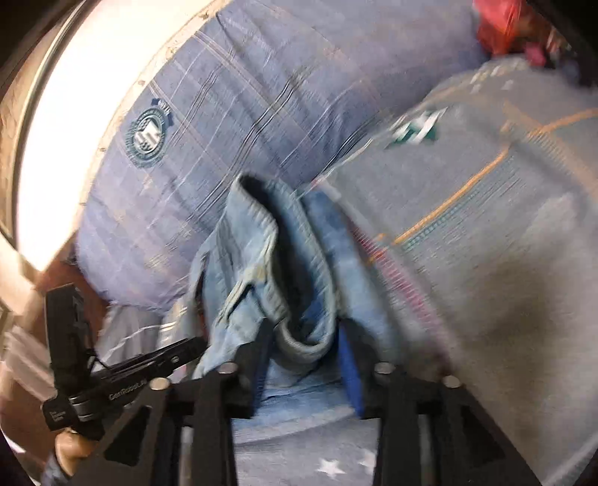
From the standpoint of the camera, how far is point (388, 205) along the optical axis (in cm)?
18.4

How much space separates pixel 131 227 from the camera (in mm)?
452

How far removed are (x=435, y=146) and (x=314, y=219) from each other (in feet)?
0.474

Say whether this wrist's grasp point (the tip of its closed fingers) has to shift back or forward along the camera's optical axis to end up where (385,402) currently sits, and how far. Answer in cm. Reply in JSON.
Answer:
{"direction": "back", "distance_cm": 6.9}

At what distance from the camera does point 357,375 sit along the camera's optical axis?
0.245 feet

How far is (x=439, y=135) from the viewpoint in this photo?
178mm

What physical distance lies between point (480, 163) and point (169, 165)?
1.666ft

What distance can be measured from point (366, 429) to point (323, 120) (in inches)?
16.37

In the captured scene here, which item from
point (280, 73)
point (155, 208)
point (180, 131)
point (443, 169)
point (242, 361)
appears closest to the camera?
point (242, 361)

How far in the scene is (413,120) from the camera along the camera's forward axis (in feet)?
0.746

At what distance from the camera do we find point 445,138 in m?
0.170

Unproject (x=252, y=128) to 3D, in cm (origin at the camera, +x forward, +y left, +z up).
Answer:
(35.1, 9.0, 24.0)

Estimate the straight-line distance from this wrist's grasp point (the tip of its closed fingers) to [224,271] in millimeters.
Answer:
103

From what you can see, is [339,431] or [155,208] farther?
[155,208]

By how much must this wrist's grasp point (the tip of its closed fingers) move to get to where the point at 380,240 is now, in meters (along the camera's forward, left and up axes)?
(0.040, -0.058, 0.054)

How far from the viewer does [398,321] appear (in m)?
0.125

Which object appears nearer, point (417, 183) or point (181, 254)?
point (417, 183)

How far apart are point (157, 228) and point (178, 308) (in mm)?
201

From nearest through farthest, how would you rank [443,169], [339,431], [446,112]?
[339,431], [443,169], [446,112]

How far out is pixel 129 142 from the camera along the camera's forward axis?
36.6 cm

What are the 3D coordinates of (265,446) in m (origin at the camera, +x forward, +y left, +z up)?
(0.131, 0.028, -0.139)

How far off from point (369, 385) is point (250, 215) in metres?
0.135

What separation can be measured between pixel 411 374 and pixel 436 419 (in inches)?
2.12

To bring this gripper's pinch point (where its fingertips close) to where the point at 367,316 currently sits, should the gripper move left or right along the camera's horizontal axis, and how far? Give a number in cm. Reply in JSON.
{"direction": "right", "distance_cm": 3.6}

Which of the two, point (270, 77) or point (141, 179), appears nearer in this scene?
point (270, 77)

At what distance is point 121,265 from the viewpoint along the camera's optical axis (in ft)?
1.655

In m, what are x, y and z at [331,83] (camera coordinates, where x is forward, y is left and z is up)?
(0.302, -0.049, 0.306)
